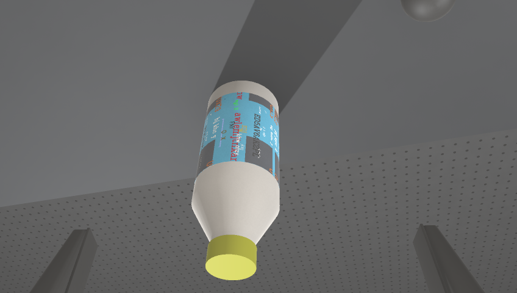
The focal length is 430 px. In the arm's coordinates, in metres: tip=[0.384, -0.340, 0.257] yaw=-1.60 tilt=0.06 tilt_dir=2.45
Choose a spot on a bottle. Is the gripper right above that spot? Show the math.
Bottle: pixel (238, 176)
Going straight down, the gripper lands: above the image
Offset right in the image ≈ -0.014 m
Offset up in the image ≈ -0.086 m
Image right, in the arm's axes = (cos(yaw), sin(yaw)) = (cos(-1.60), sin(-1.60)) = (-0.029, -1.000)
Image up, in the arm's axes = (-sin(yaw), cos(yaw)) = (1.000, -0.029)
Move = offset right * image right + offset up * image up = -0.014 * (-0.029, -1.000) + (-0.086) * (1.000, -0.029) = (-0.086, 0.016) m
New position = tip + move = (0.384, -0.340) + (-0.086, 0.016) = (0.298, -0.324) m
Length of the move = sqrt((-0.086)^2 + 0.016^2) = 0.087 m
Lined up (within 0.02 m)? 0.087 >= 0.02, so no
